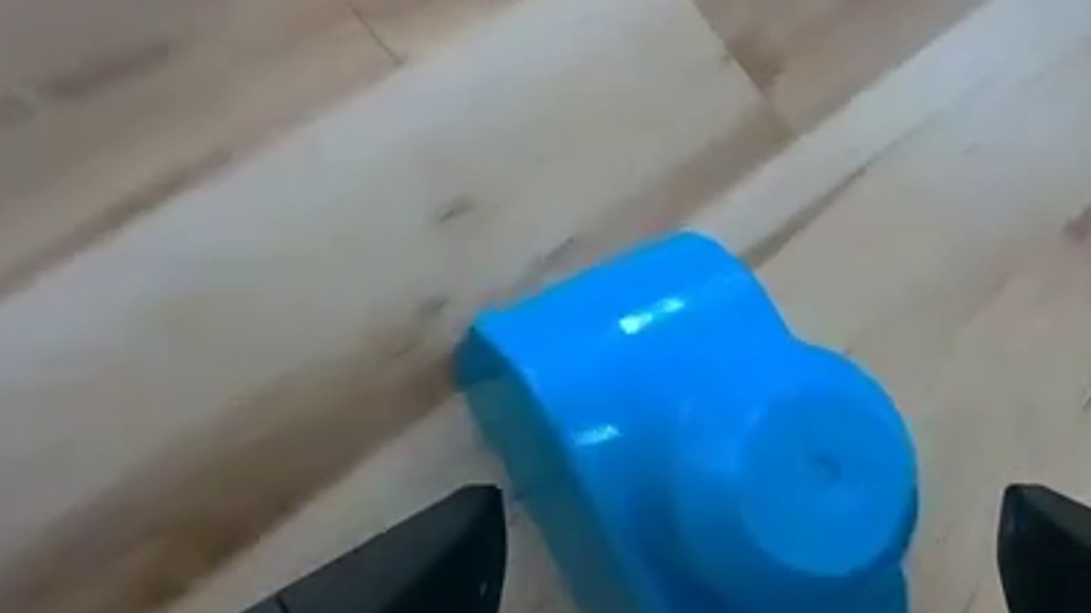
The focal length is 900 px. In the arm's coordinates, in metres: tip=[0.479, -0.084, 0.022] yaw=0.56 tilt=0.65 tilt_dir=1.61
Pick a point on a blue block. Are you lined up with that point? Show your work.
Blue block: at (702, 492)
Where the gripper would land if it went straight down: (762, 530)
Error right in the image ~ -0.016 m
Error up in the image ~ 0.002 m
Image right, in the arm's axes = (cos(yaw), sin(yaw)) = (cos(0.56), sin(0.56)) = (0.847, 0.531)
Image up, in the arm's axes = (-sin(yaw), cos(yaw)) = (-0.531, 0.847)
Move = error right * image right + error up * image up = -0.016 * (0.847, 0.531) + 0.002 * (-0.531, 0.847) = (-0.015, -0.007) m
New position = tip + move = (0.479, -0.084) + (-0.015, -0.007) = (0.464, -0.091) m
Distance to move = sqrt((-0.015)**2 + (-0.007)**2) = 0.017 m
Lined up (within 0.02 m)? 0.017 < 0.02, so yes
